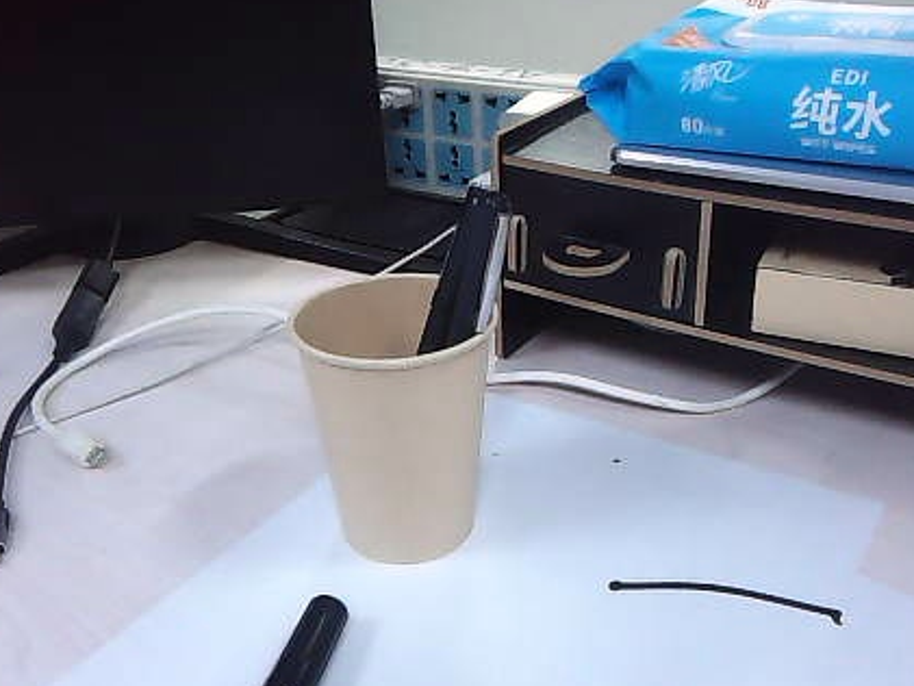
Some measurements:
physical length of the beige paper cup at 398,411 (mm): 109
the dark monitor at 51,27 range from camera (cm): 53.6
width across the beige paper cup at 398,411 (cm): 6.0
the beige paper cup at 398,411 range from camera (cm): 33.7
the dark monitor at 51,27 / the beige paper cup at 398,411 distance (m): 0.344
